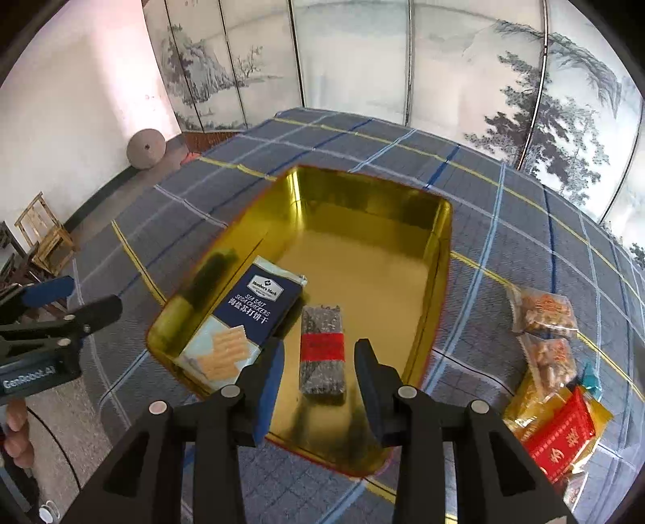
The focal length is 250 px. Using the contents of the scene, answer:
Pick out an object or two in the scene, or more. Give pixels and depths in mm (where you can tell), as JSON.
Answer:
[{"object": "blue sea salt cracker pack", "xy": [250, 319], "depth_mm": 183}, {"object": "gold tin tray", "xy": [437, 258]}, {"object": "red band", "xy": [323, 351]}]

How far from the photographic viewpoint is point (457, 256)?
0.745 feet

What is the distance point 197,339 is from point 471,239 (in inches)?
11.44

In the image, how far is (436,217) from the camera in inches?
8.77

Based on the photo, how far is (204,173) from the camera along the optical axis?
37.9cm

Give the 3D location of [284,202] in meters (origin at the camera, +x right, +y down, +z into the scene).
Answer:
(-0.037, -0.085, 0.266)

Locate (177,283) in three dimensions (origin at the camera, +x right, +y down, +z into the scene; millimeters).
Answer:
(-148, 5, 233)

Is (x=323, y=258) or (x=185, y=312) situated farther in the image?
(x=323, y=258)

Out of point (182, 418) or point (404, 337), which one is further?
point (404, 337)

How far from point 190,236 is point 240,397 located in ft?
0.85

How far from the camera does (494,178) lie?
32.2 cm

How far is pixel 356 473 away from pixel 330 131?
52.4 cm

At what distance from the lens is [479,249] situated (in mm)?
231

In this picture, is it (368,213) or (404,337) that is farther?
(368,213)

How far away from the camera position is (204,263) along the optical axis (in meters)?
0.18

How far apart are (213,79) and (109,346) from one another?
1.67 meters

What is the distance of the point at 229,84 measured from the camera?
1.07 m

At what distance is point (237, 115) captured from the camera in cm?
125.8
